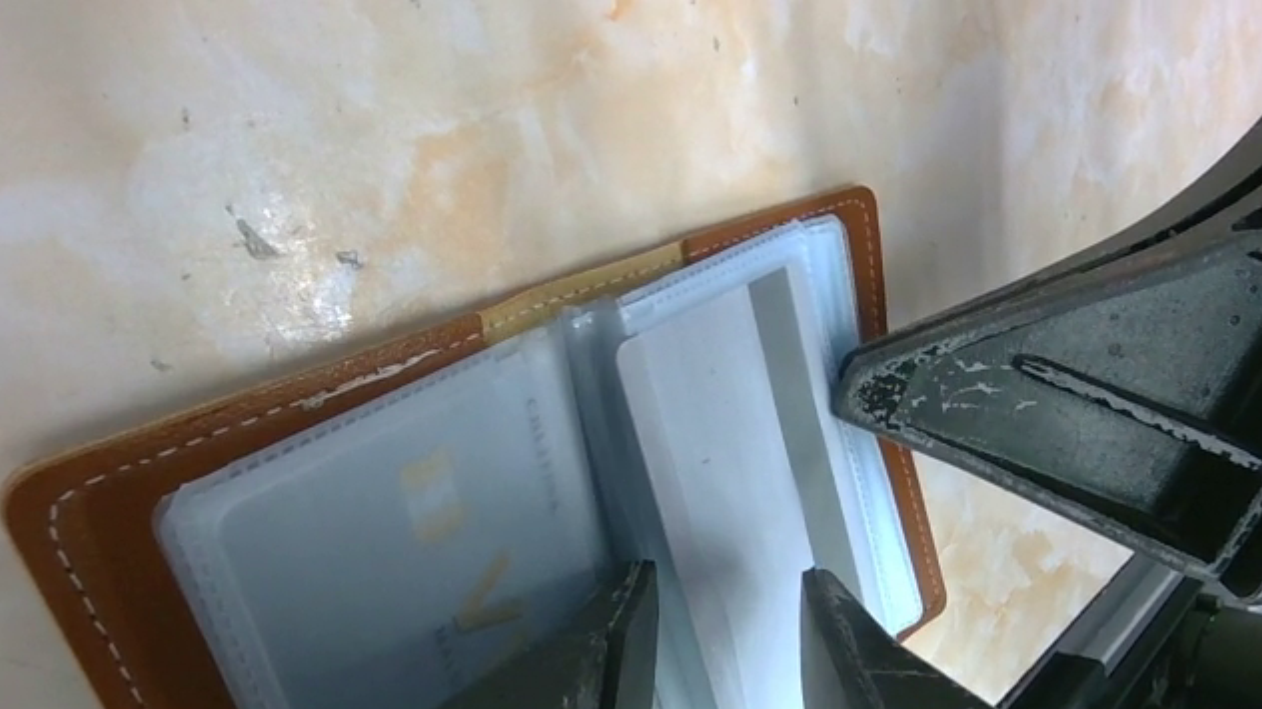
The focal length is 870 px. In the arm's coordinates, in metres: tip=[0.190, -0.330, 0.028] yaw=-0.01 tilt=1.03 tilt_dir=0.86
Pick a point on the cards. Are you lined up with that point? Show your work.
Cards: pixel (699, 440)
Where the gripper would land, going straight down: (688, 582)
Offset right in the image: about 0.003 m
Offset up in the image: about 0.025 m
Image right, in the arm's axes = (cos(yaw), sin(yaw)) = (cos(-0.01), sin(-0.01)) = (1.000, -0.010)
Image up, in the arm's axes = (-sin(yaw), cos(yaw)) = (0.010, 1.000)
Move = offset right * image right + offset up * image up = 0.003 * (1.000, -0.010) + 0.025 * (0.010, 1.000) = (0.003, 0.025) m
New position = tip + move = (0.190, -0.330) + (0.003, 0.025) = (0.193, -0.305) m
Distance to move = sqrt(0.003^2 + 0.025^2) = 0.025 m
Lined up (within 0.02 m)? 0.025 >= 0.02, so no
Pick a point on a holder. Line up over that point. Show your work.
Holder: pixel (80, 540)
Where the gripper would land, going straight down: (688, 582)
Offset right in the image: about -0.087 m
Offset up in the image: about 0.021 m
Image right, in the arm's axes = (cos(yaw), sin(yaw)) = (cos(-0.01), sin(-0.01)) = (1.000, -0.010)
Image up, in the arm's axes = (-sin(yaw), cos(yaw)) = (0.010, 1.000)
Move = offset right * image right + offset up * image up = -0.087 * (1.000, -0.010) + 0.021 * (0.010, 1.000) = (-0.087, 0.022) m
New position = tip + move = (0.190, -0.330) + (-0.087, 0.022) = (0.103, -0.308) m
Distance to move = sqrt((-0.087)^2 + 0.022^2) = 0.090 m
Lined up before moving (within 0.02 m)? 0.090 >= 0.02, so no
